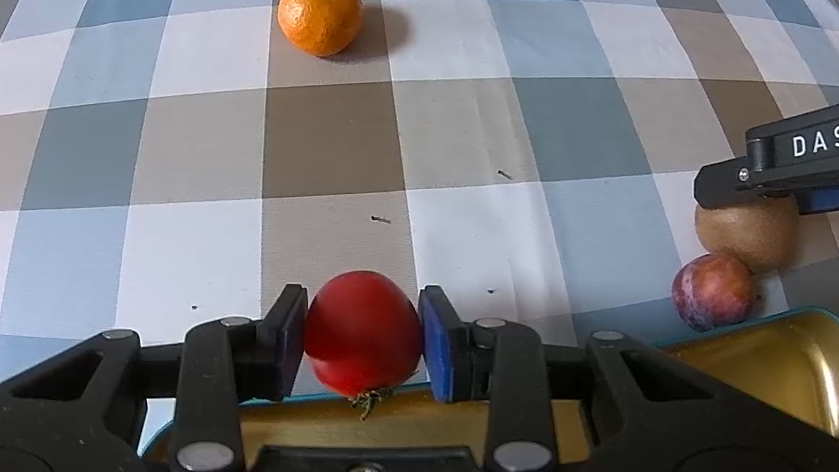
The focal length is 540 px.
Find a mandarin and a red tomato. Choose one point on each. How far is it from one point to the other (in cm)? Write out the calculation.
Mandarin: at (320, 14), depth ≈ 25.5 cm
Red tomato: at (363, 330), depth ≈ 13.6 cm
Gap in the image plane ≈ 12.0 cm
Depth gap = 25.5 - 13.6 = 11.9 cm
Straight-line distance = √(gap in the image plane² + depth gap²) = √(12.0² + 11.9²) = 16.9 cm
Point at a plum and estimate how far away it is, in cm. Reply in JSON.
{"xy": [712, 289], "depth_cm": 18.4}
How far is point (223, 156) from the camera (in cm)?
24.8
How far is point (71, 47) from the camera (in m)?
0.29
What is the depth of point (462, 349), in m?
0.11
